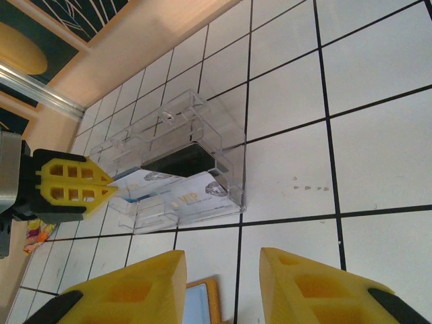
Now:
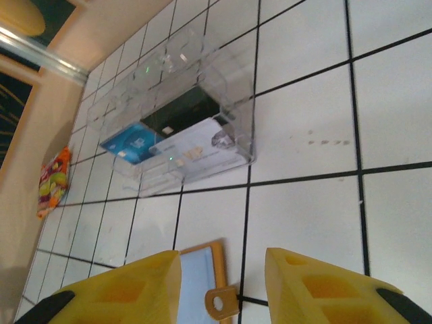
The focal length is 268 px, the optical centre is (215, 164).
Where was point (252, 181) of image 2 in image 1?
[243, 222]
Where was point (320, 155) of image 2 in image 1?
[304, 199]
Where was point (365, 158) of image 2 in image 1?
[342, 204]
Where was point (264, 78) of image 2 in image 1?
[253, 128]
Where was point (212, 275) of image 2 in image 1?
[206, 311]
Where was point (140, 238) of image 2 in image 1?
hidden
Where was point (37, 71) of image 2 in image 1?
[34, 106]
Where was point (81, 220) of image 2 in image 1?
[72, 256]
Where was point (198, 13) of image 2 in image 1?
[194, 64]
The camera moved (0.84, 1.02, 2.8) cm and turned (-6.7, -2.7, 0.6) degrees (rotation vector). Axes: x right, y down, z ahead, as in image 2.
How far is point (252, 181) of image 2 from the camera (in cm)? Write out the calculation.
Match in image 1: (243, 222)
Lens distortion: small
Without the rotation = (243, 222) rotated by (6.7, 2.7, -0.6) degrees = (256, 190)
Shift in y = 190 - 181 = 9 px, too small to triangulate
Depth by eye ~ 25.7 cm
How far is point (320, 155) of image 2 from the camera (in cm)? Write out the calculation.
Match in image 1: (304, 199)
Lens distortion: small
Without the rotation = (304, 199) rotated by (6.7, 2.7, -0.6) degrees = (318, 167)
Shift in y = 167 - 155 = 12 px
Pixels from centre = 167 - 164 = 3 px
Depth = (focal length * move down - pixels from centre * move ahead) / shift = (268 * 1.02 - 3 * 2.8) / 12 = (273.36 - 8.4) / 12 = 264.96 / 12 = 22.1 cm
